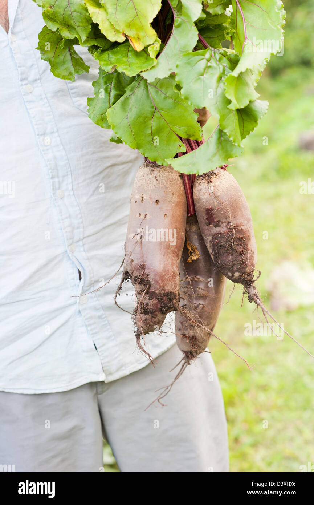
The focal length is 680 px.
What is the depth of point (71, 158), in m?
0.935
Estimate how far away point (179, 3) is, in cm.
79.2
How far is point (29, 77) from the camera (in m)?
0.911
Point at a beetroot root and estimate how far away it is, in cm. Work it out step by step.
Pixel: (155, 244)
Edges: (142, 349), (158, 165)
Apparent size = sqrt((158 - 142)**2 + (349 - 165)**2) = 185 px
Real size ~ 24.0 cm
Depth = focal length * real size / apparent size = 680 * 24.0 / 185 = 88.2 cm
